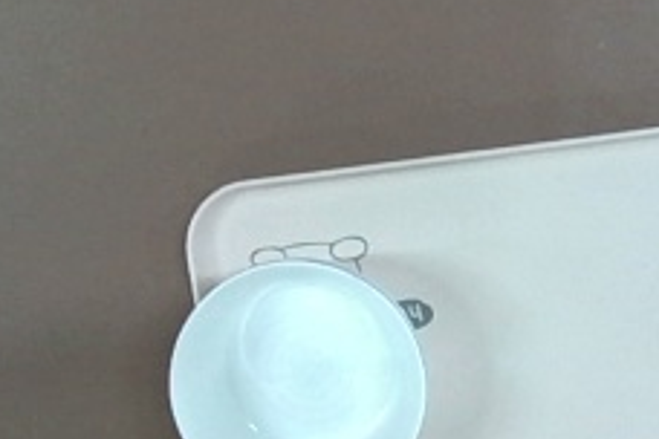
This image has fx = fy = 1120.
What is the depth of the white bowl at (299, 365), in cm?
53.3
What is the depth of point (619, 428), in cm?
58.0
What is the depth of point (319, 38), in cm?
55.3
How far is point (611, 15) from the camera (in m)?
0.549
